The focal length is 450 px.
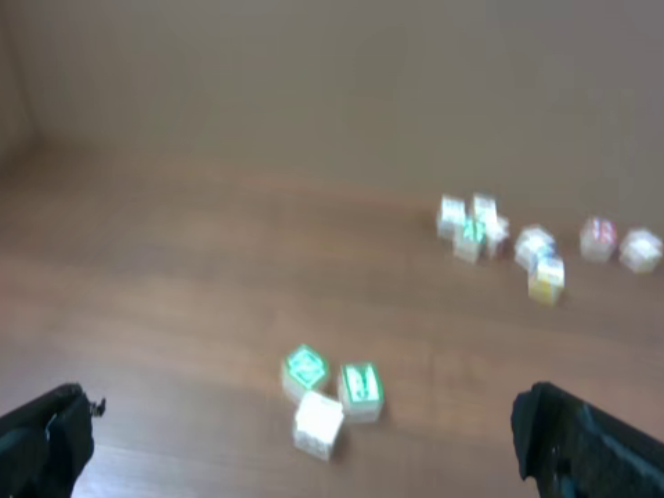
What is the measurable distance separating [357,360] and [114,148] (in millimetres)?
516

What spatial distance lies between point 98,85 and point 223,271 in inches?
15.05

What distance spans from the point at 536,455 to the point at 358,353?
1.125 feet

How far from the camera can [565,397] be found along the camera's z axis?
0.09m

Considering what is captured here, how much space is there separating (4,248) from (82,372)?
0.704 ft

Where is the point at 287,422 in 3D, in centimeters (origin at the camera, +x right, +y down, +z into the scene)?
(-3.7, 14.2, 36.6)

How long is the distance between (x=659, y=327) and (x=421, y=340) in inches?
11.14

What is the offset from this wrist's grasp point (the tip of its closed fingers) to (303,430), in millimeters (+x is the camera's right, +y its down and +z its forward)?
(-16, 102, 238)

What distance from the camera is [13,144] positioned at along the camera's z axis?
66.2 cm

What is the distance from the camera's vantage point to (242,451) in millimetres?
341

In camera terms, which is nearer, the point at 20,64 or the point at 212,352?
the point at 212,352

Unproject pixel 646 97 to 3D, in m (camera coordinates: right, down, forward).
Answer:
(0.382, -0.184, 0.561)

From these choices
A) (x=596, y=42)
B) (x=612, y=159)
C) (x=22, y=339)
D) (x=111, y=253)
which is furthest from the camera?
(x=612, y=159)

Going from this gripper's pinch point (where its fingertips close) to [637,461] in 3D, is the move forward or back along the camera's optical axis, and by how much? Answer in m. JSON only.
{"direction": "back", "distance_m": 0.028}

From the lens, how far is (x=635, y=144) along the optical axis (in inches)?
23.55

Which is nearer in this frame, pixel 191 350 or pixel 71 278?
pixel 191 350

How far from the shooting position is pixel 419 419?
38.4cm

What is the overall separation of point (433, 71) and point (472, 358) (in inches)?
14.08

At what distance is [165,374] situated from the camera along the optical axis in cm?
38.5

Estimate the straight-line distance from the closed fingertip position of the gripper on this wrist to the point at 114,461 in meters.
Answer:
0.30

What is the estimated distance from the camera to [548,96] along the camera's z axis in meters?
0.58

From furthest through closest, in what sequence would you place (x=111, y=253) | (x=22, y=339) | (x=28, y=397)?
(x=111, y=253) > (x=22, y=339) > (x=28, y=397)

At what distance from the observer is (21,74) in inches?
25.60

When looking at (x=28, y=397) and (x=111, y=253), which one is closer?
(x=28, y=397)

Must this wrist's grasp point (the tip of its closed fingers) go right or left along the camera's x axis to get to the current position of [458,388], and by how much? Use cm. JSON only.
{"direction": "right", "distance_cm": 12.0}

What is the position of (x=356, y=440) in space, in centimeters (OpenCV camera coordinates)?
(1.9, 15.4, 36.1)

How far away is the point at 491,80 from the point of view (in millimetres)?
573
